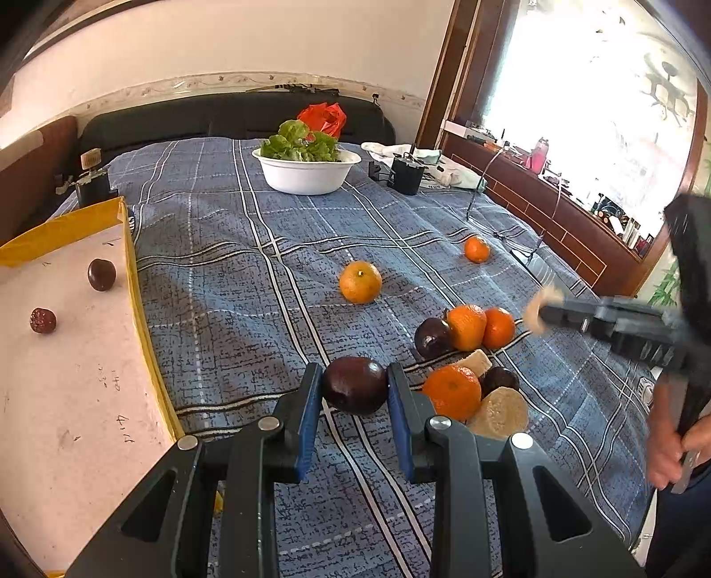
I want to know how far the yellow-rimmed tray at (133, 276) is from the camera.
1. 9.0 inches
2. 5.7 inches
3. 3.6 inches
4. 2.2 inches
2
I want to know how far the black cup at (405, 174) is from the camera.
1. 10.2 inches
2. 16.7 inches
2
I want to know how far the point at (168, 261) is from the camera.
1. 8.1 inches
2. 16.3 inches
1
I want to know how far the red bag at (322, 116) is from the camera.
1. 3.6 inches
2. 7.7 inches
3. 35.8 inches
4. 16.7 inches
3
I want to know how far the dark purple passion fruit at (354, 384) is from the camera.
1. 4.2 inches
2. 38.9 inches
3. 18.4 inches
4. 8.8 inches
1
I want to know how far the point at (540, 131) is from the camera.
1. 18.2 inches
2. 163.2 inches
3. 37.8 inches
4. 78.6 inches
3
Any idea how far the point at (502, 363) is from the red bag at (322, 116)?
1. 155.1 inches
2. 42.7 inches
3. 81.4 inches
2
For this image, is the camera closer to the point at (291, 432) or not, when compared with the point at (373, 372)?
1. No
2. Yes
2
